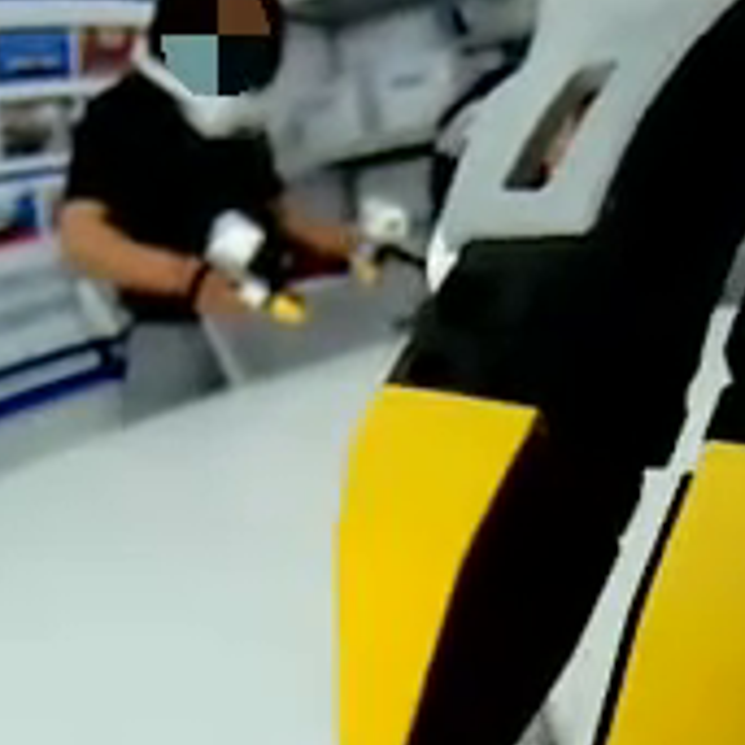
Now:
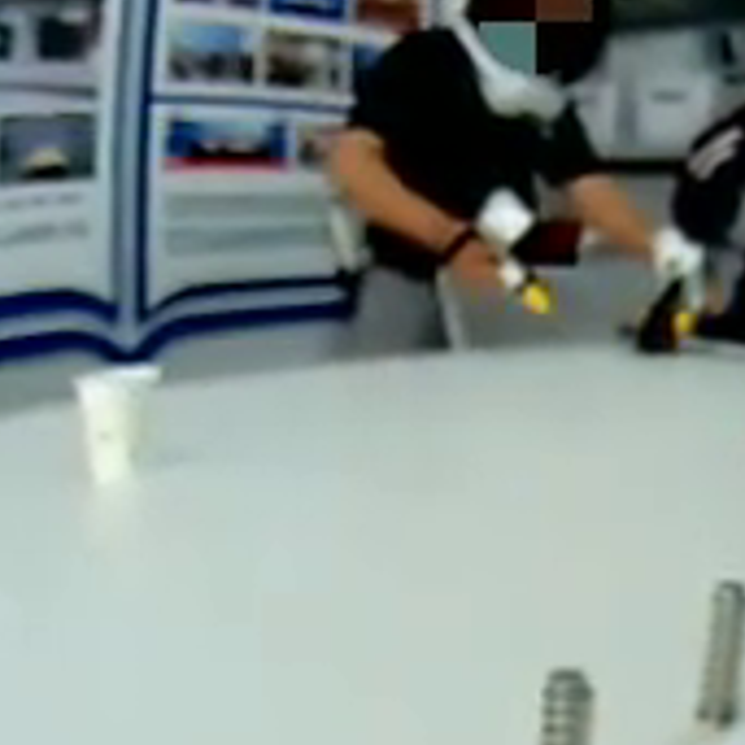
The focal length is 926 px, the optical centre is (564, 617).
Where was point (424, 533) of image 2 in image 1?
[215, 608]
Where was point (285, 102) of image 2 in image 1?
[27, 171]
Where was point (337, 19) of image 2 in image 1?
[64, 76]
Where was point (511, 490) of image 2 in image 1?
[299, 535]
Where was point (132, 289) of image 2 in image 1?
out of view
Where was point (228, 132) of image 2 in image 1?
out of view
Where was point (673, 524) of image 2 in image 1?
hidden
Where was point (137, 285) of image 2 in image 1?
out of view
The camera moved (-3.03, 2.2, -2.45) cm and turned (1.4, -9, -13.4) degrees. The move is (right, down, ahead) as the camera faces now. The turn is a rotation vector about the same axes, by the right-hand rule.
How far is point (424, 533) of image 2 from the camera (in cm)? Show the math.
Same point in image 1: (215, 608)
Lens distortion: too large to triangulate
Estimated depth ≈ 57.0 cm
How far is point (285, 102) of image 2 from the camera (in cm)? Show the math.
Same point in image 1: (27, 171)
Lens distortion: too large to triangulate
Estimated depth ≈ 218.0 cm
